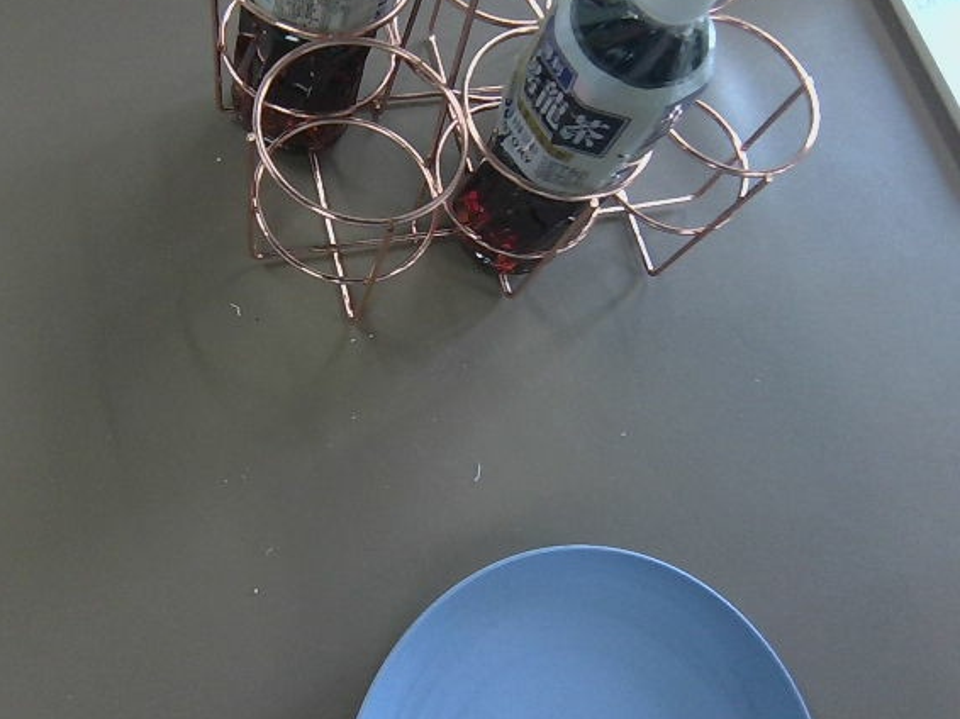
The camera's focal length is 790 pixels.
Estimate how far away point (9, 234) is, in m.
0.322
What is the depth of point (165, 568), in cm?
29.9
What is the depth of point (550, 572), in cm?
29.6
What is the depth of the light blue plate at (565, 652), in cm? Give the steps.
True size ≈ 14.8 cm
Edge pixels: (390, 653), (774, 653)
Size in pixels = 774 - 390 = 384 px
Distance from the camera = focal length * true size / size in pixels = 790 * 14.8 / 384 = 30.4 cm
